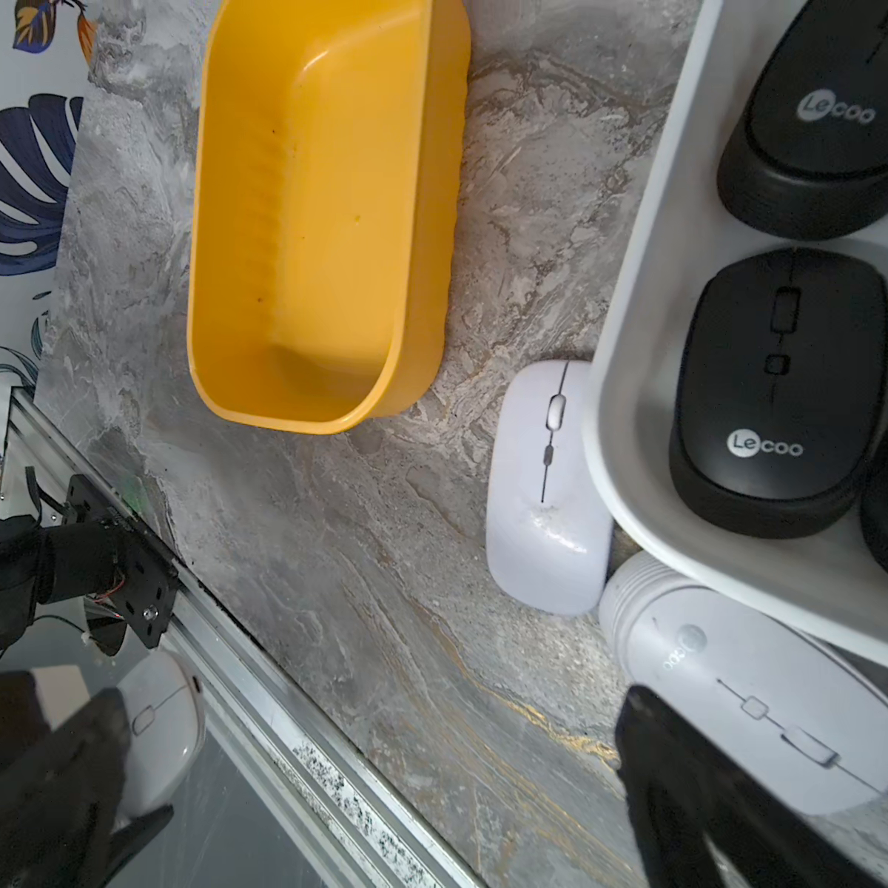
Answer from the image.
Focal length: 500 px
1. Which direction in the picture, right or left, would the black mouse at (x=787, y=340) travel if it were pushed directly toward the gripper?
left
2. To spot the black mouse near the end of an edge-to-edge sweep of the photo, should the sweep begin at the left or right edge?
left
